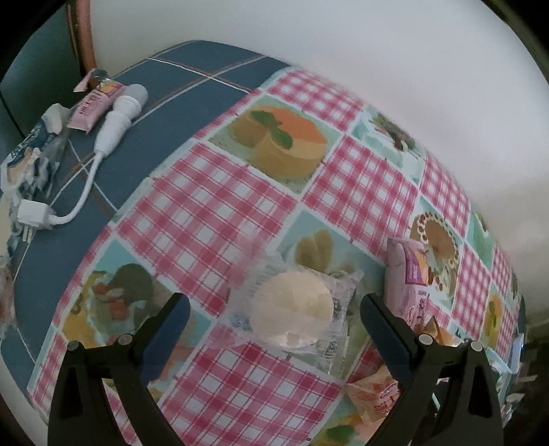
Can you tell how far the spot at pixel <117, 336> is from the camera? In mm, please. That's 119 mm.
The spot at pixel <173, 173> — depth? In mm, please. It's roughly 176 mm from the lens.
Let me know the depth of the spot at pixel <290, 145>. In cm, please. Approximately 21.0 cm.
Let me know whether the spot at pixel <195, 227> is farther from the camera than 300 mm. no
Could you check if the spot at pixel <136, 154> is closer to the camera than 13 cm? no
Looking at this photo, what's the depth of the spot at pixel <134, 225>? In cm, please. Around 15.3 cm.
